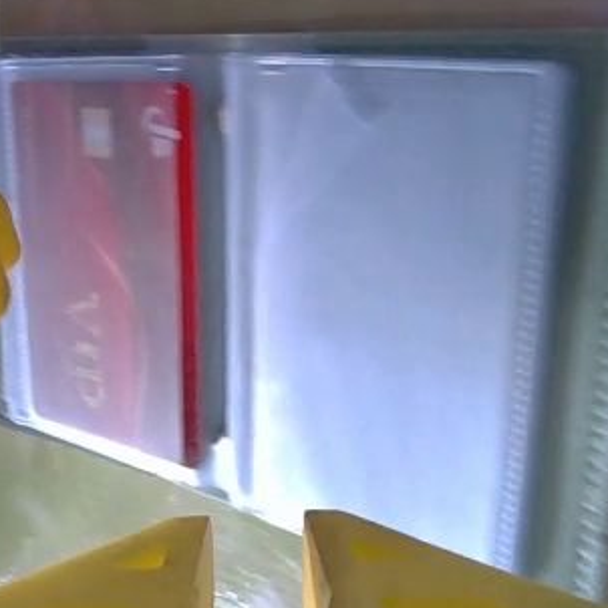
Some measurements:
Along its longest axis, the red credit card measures 8.5 cm.
